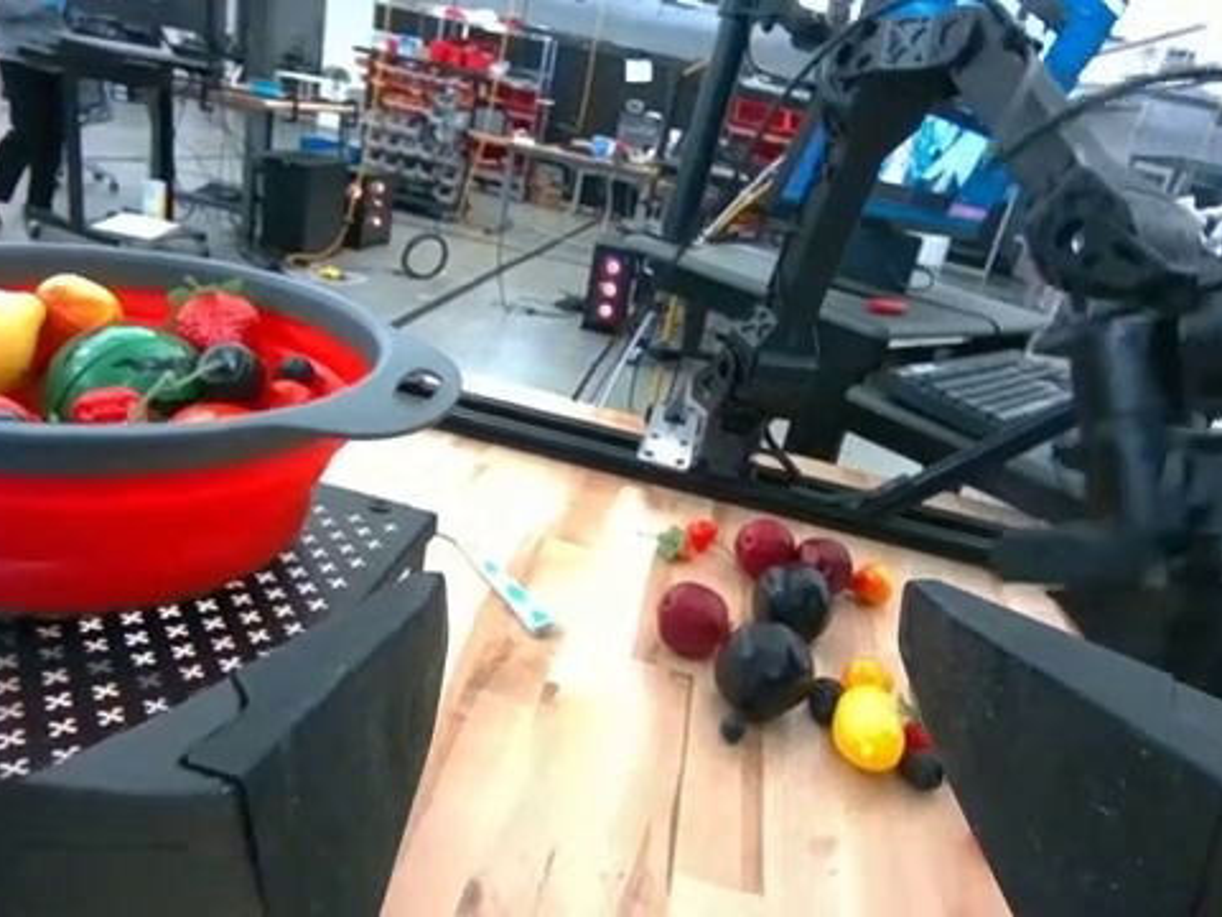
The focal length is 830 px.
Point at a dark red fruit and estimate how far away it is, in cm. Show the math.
Pixel: (693, 615)
Edge pixels: (693, 584), (693, 658)
Span in pixels = 658 − 584 = 74 px
Physical span ≈ 4.8 cm
Depth = focal length × physical span / span in pixels = 830 × 4.8 / 74 = 53.8 cm
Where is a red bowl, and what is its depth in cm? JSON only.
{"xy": [49, 520], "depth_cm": 20.8}
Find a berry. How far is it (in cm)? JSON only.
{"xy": [826, 691], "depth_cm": 50.4}
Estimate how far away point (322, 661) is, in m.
0.078
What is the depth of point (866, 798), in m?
0.451
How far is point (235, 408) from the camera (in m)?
0.298
